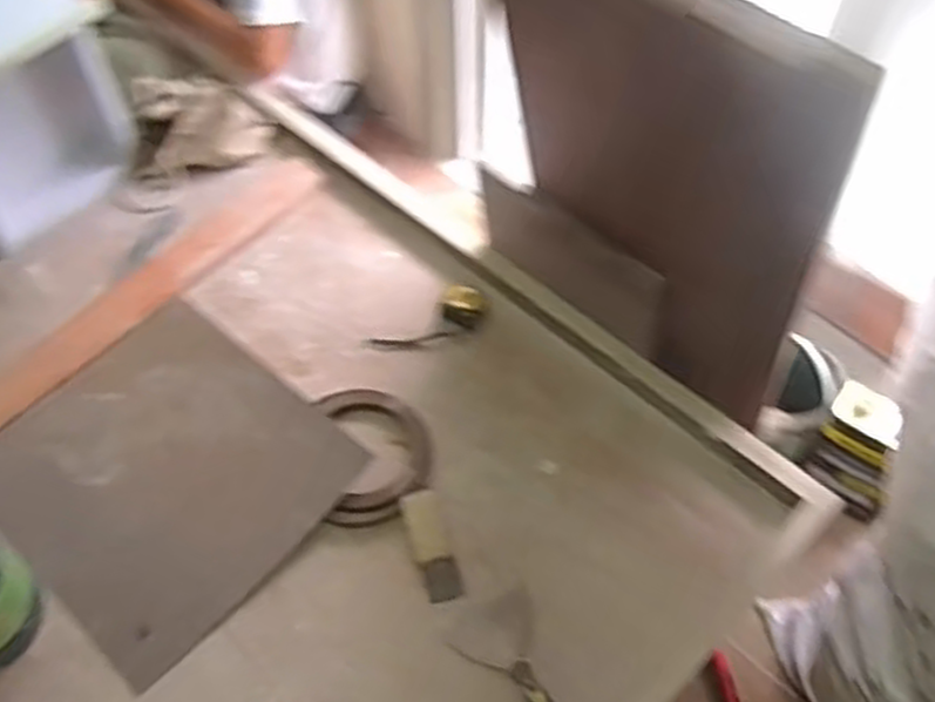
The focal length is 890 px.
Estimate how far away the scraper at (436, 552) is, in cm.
127.9
